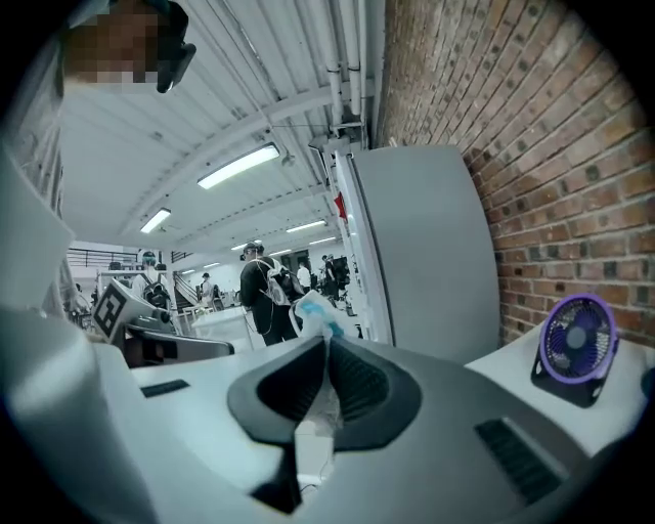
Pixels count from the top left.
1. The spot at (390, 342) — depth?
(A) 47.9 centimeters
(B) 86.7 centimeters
(A) 47.9 centimeters
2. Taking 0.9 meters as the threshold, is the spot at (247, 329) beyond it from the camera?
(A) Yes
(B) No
(A) Yes
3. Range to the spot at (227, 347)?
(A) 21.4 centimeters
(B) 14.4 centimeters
(B) 14.4 centimeters
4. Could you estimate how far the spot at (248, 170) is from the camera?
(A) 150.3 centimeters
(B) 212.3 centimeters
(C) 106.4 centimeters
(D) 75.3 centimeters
(B) 212.3 centimeters
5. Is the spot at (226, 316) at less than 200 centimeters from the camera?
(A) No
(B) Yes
(B) Yes
